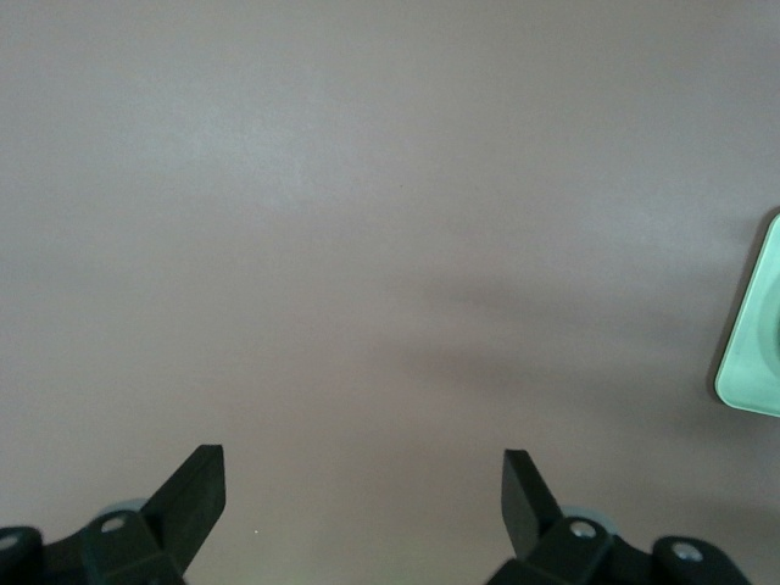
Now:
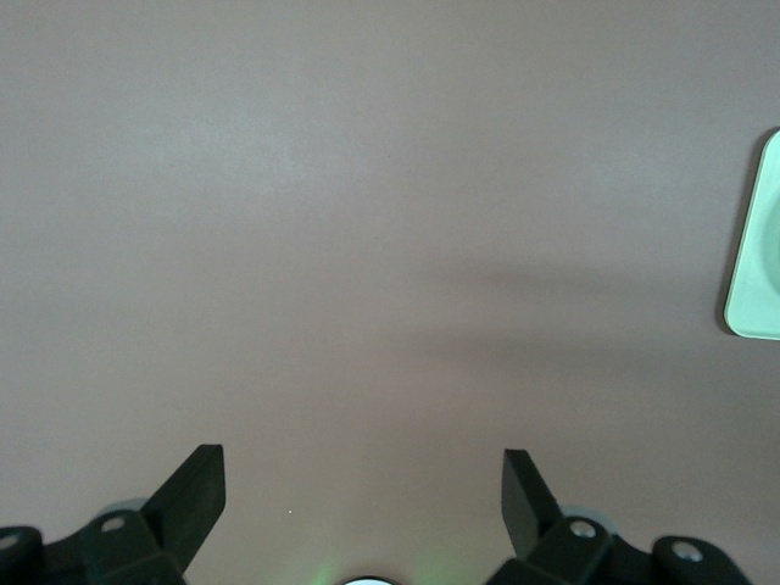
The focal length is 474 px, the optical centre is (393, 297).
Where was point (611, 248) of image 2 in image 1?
[611, 303]
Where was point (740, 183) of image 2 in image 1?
[744, 255]
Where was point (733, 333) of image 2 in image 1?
[721, 402]
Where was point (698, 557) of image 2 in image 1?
on the gripper
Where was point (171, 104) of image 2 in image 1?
[187, 105]
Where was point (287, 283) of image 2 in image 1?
[282, 300]
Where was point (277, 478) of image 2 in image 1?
[246, 496]
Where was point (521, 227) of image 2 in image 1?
[524, 272]
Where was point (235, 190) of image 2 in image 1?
[241, 200]
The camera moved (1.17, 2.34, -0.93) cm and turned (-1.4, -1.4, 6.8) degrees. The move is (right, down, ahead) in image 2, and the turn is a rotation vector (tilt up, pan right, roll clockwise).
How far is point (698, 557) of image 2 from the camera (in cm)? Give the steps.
Match in image 1: it moves with the camera, so can't triangulate
Estimated depth: about 9.5 cm
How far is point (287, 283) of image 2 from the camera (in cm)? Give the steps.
Match in image 1: (282, 300)
Lens distortion: small
With the camera's turn undone = (282, 300) rotated by (1.4, 1.4, -6.8) degrees = (295, 301)
Disparity in y = 301 - 283 = 18 px
Pixels from centre = 301 - 297 = 4 px
Depth = (focal length * move down - pixels from centre * move ahead) / disparity = (474 * 2.34 - 4 * (-0.93)) / 18 = (1109.16 - (-3.72)) / 18 = 1112.88 / 18 = 61.8 cm
